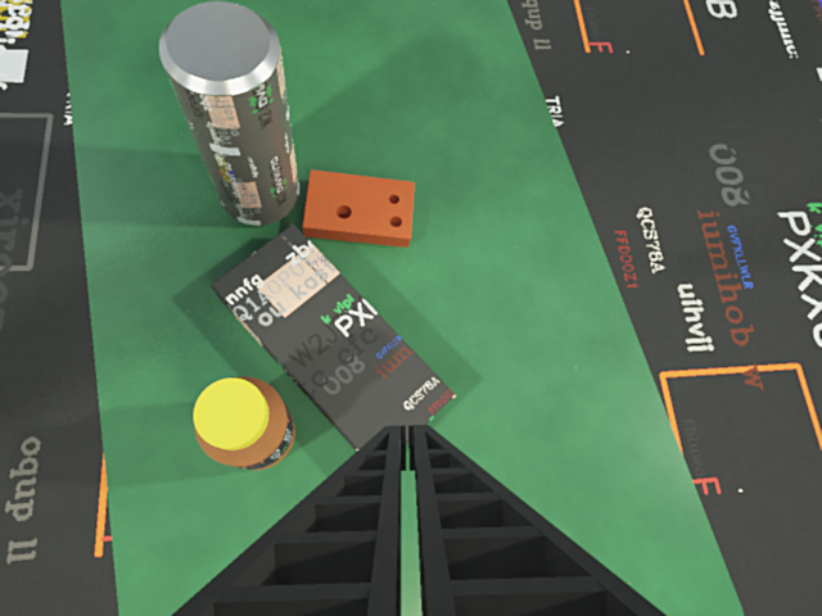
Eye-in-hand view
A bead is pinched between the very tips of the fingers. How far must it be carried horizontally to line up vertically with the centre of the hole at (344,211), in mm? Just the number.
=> 161
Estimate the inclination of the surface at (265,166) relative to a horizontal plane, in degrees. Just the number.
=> 90
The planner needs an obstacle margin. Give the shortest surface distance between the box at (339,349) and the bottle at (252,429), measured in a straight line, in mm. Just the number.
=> 13
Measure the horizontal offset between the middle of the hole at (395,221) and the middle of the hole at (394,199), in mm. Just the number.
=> 17
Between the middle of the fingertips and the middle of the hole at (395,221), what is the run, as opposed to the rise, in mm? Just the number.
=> 155
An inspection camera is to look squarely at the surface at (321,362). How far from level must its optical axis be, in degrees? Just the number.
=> 90
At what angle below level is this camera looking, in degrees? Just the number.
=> 70
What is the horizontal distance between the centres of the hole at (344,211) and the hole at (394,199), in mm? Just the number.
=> 35
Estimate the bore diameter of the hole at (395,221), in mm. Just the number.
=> 8
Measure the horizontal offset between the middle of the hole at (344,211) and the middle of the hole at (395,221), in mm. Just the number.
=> 35
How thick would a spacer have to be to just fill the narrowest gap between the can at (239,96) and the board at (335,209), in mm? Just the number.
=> 7
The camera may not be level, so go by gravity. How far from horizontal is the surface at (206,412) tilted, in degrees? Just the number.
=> 0
